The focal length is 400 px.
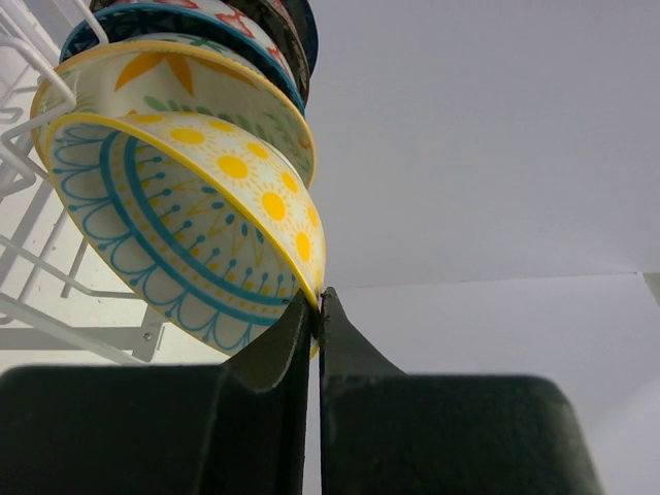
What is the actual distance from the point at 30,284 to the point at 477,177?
24.05 inches

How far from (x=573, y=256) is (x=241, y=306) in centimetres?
85.1

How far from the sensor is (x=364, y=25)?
44.6cm

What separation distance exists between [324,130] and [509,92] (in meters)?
0.25

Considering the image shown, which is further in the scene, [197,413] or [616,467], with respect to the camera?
[616,467]

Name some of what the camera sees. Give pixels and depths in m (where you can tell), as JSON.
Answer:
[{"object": "yellow-rimmed bowl", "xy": [196, 212], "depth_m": 0.187}, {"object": "rack wires", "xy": [50, 268]}]

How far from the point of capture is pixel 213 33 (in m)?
0.17

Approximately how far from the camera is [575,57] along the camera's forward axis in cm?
46.7

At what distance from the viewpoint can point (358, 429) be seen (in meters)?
0.03

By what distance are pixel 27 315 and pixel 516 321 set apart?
0.91 metres

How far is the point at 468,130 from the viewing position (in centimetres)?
56.7

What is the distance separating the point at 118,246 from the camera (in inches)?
7.13

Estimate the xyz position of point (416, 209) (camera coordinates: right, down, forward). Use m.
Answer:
(0.143, -0.074, 0.726)

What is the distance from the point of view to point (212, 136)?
0.12 meters

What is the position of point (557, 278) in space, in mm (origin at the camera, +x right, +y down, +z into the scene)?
(511, 65, 924)

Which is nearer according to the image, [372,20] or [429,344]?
[372,20]

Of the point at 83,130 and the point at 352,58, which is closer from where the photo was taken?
the point at 83,130

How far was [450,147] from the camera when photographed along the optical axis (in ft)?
1.96
